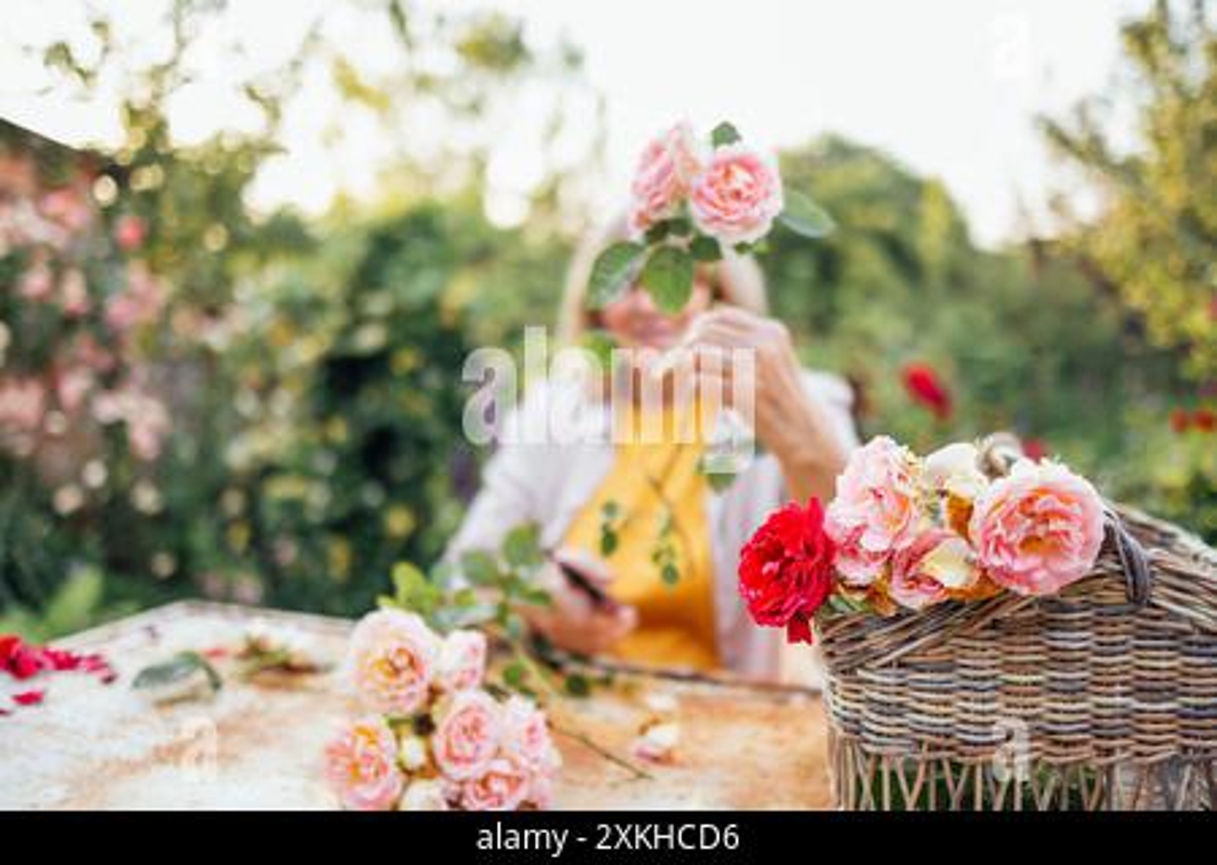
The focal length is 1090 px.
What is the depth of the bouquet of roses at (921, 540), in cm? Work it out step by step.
Opposite edges: (737, 570), (1102, 497)
Physical size ≈ 33.1 cm
Apparent size = √((1102 - 737)² + (570 - 497)²) = 372 px
Distance from the camera = focal length · physical size / apparent size = 1090 · 33.1 / 372 = 97.0 cm
